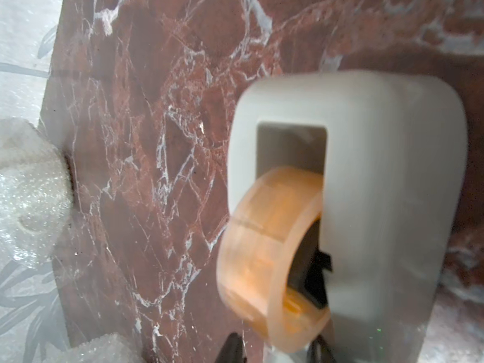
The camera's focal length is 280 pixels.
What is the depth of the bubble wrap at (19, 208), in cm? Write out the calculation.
True size ≈ 20.4 cm
Edges: (15, 118), (22, 263)
Apparent size = √((22 - 15)² + (263 - 118)²) = 145 px
Distance = focal length × true size / apparent size = 280 × 20.4 / 145 = 39.4 cm
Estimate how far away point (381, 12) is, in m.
0.096
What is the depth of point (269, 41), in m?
0.131
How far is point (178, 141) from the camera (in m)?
0.199
